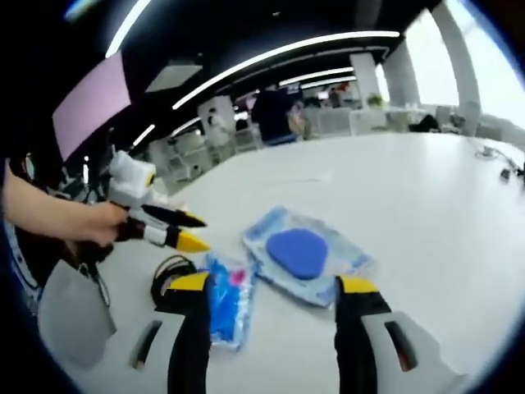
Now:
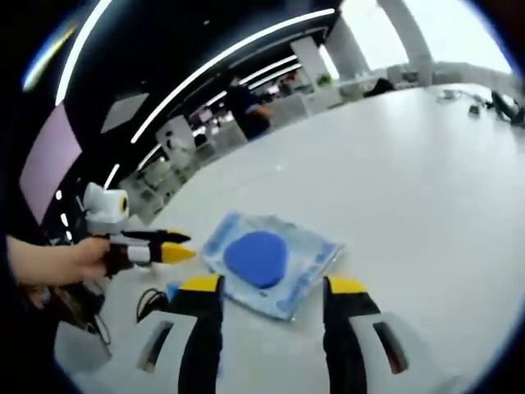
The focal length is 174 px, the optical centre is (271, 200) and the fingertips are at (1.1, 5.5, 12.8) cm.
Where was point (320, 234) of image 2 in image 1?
[358, 245]
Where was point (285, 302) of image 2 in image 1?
[323, 294]
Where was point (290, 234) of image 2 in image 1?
[333, 239]
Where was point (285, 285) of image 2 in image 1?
[323, 280]
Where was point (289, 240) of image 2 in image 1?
[330, 244]
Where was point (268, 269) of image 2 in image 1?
[309, 264]
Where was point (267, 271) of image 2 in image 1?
[308, 265]
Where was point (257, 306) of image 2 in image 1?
[297, 292]
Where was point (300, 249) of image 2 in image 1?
[340, 254]
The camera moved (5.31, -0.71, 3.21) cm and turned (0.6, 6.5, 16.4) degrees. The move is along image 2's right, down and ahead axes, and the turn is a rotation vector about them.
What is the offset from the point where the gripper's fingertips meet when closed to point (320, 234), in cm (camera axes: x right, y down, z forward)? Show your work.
Match in image 1: (358, 245)
Lens distortion: too large to triangulate
Estimated depth ≈ 19.8 cm
Right of the camera ≈ 5.8 cm
Down from the camera ≈ 4.0 cm
From the fingertips = (right, down, depth) - fingertips = (5.8, 4.0, 19.8) - (1.1, 5.5, 12.8) = (4.7, -1.5, 7.0) cm
Between the fingers? no
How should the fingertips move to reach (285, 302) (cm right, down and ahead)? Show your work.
Match in image 1: (323, 294)
Lens distortion: too large to triangulate
Estimated depth ≈ 14.2 cm
Right of the camera ≈ 1.3 cm
Down from the camera ≈ 9.5 cm
From the fingertips = (right, down, depth) - fingertips = (1.3, 9.5, 14.2) - (1.1, 5.5, 12.8) = (0.2, 4.0, 1.4) cm
Between the fingers? no
